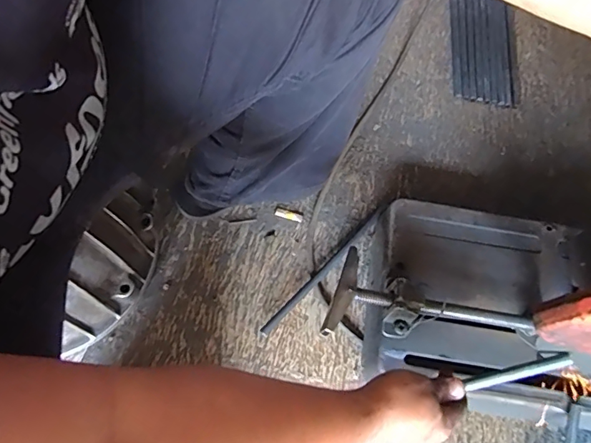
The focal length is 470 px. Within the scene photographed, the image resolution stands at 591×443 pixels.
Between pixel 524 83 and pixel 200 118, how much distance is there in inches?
25.92

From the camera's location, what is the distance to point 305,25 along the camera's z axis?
1.192 ft

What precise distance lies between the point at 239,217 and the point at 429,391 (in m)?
0.383

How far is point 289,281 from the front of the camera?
0.666 metres

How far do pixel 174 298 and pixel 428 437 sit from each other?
37.8 cm

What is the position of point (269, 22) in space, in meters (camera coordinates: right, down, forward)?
(-0.019, -0.151, 0.357)

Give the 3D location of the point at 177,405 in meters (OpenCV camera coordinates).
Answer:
(-0.066, 0.104, 0.262)

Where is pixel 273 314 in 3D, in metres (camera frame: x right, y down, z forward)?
(-0.031, 0.129, 0.646)

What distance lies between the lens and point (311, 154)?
0.597 m

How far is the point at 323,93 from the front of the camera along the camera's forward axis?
1.524ft

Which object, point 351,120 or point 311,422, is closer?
point 311,422

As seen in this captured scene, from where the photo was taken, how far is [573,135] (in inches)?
30.93

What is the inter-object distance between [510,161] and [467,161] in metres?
0.072

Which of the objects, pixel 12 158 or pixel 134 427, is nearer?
pixel 12 158

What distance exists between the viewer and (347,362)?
625mm

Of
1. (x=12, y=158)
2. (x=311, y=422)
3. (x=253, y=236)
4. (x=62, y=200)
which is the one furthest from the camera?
(x=253, y=236)

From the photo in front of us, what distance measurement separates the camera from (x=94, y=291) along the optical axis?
0.566 metres

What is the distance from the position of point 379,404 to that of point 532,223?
0.398 metres

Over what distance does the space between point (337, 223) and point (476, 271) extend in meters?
0.206

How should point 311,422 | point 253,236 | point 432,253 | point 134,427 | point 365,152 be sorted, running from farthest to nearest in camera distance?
1. point 365,152
2. point 253,236
3. point 432,253
4. point 311,422
5. point 134,427

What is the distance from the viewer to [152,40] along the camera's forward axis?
0.359 meters

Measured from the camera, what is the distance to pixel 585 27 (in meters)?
0.270

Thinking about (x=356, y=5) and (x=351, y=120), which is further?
(x=351, y=120)
